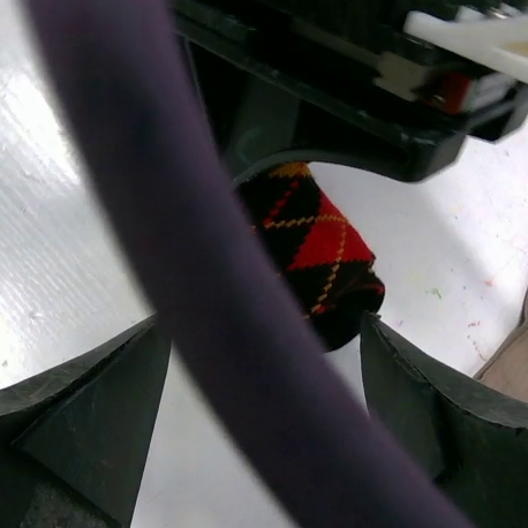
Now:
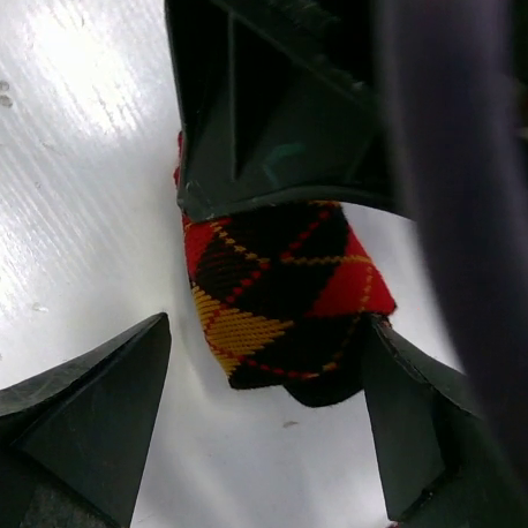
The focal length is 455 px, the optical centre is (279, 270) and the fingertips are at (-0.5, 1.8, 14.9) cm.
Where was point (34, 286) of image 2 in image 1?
[28, 297]
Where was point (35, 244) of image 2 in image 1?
[25, 260]
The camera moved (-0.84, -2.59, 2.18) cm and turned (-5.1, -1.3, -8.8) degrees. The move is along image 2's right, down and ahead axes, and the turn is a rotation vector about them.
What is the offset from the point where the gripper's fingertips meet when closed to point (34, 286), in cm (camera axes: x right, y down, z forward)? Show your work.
Match in image 1: (28, 297)
Lens distortion: small
Without the rotation = (28, 297) rotated by (5.1, 1.3, 8.8) degrees = (43, 219)
Shift in y = 219 - 286 = -67 px
Pixels from centre = 219 - 270 = -51 px
Depth = (focal length * move down - pixels from centre * move ahead) / shift = (455 * (-2.59) - (-51) * 2.18) / (-67) = (-1178.45 - (-111.18)) / (-67) = -1067.27 / (-67) = 15.9 cm
Right of the camera = (x - centre x) * depth / focal length = (34 - 279) * 15.9 / 455 = -8.6 cm
Down from the camera = (y - centre y) * depth / focal length = (286 - 270) * 15.9 / 455 = 0.6 cm
Offset = (right, down, depth) - fingertips = (-8.6, 0.6, 15.9) - (-0.5, 1.8, 14.9) = (-8.1, -1.2, 1.0) cm
Between the fingers? no
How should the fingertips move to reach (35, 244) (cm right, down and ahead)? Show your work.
Match in image 1: (25, 260)
Lens distortion: small
Without the rotation = (25, 260) rotated by (5.1, 1.3, 8.8) degrees = (44, 182)
Shift in y = 182 - 244 = -62 px
Pixels from centre = 182 - 270 = -88 px
Depth = (focal length * move down - pixels from centre * move ahead) / shift = (455 * (-2.59) - (-88) * 2.18) / (-62) = (-1178.45 - (-191.84)) / (-62) = -986.61 / (-62) = 15.9 cm
Right of the camera = (x - centre x) * depth / focal length = (35 - 279) * 15.9 / 455 = -8.5 cm
Down from the camera = (y - centre y) * depth / focal length = (244 - 270) * 15.9 / 455 = -0.9 cm
Offset = (right, down, depth) - fingertips = (-8.5, -0.9, 15.9) - (-0.5, 1.8, 14.9) = (-8.0, -2.7, 1.0) cm
Between the fingers? no
